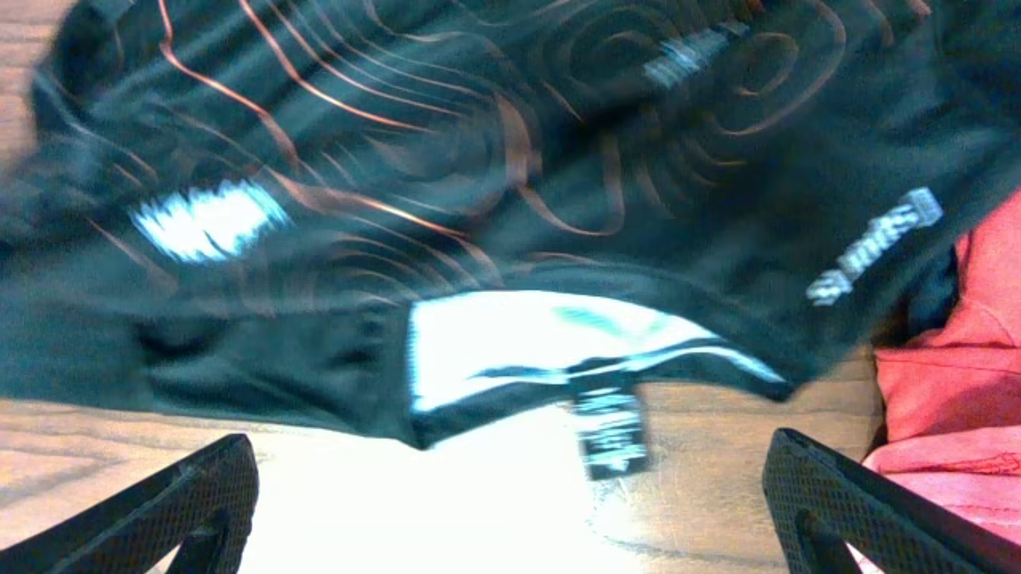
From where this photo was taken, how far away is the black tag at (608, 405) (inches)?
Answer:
9.6 in.
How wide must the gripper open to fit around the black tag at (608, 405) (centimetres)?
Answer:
3.0 cm.
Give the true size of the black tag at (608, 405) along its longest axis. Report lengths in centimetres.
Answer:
4.8 cm.
